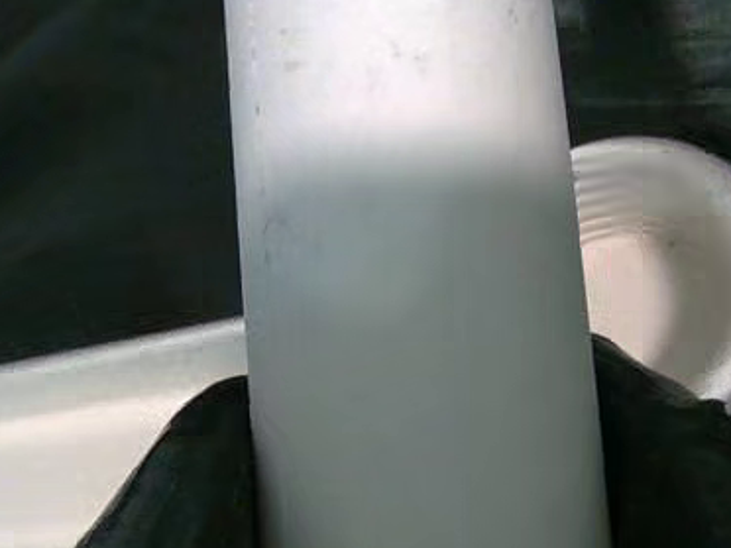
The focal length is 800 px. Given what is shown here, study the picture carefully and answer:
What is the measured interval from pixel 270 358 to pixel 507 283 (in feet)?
0.080

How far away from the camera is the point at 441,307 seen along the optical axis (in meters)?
0.075

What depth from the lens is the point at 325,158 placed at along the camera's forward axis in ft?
0.256

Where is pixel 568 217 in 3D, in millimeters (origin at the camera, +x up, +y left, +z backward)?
(6, -21, -84)

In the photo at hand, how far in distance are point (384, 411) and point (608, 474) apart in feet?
0.083

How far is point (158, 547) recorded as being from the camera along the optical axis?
2.50 inches

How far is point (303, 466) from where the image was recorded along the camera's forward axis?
2.98 inches

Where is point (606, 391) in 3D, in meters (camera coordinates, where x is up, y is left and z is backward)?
(-0.012, -0.025, -0.084)

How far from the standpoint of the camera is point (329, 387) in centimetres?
7.5

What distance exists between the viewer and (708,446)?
0.070 meters

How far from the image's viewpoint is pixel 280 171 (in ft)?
0.264

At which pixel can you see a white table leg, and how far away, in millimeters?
[397, 313], 75 millimeters

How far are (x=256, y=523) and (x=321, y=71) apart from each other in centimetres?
4.5

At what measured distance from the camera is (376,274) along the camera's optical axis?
0.075 metres
